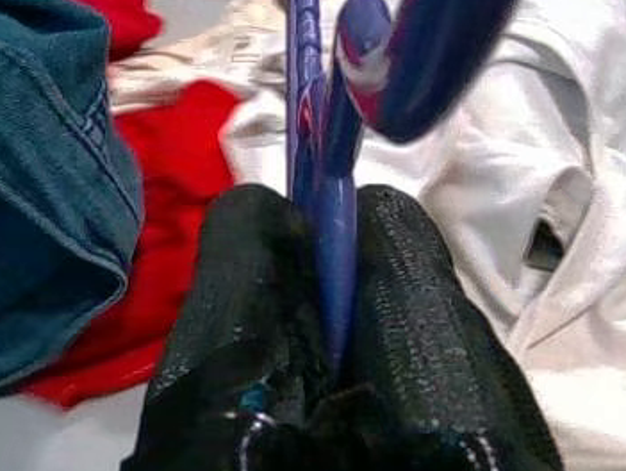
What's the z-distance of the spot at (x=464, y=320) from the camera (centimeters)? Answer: 6.7 centimeters.
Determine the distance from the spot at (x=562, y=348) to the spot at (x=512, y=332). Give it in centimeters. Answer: 1.8 centimeters.
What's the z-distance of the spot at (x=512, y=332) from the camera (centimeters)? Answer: 26.1 centimeters.
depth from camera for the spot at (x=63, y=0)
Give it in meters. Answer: 0.261 meters.
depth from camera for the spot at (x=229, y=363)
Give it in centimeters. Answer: 6.2 centimeters.
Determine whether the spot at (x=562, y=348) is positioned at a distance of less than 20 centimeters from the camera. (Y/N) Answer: N.
